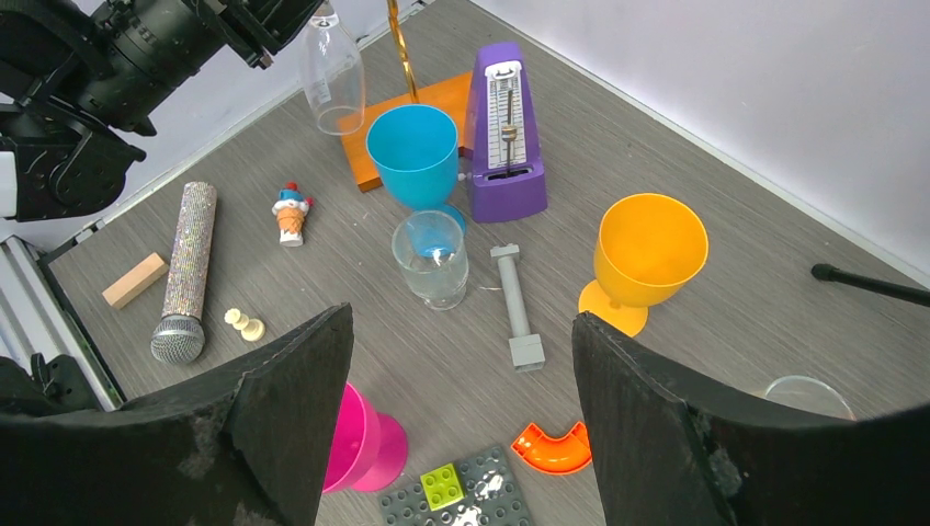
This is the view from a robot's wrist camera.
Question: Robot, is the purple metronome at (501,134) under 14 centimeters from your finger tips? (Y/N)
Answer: N

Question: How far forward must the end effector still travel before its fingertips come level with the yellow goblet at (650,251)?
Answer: 206 millimeters

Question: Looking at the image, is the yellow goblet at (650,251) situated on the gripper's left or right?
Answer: right

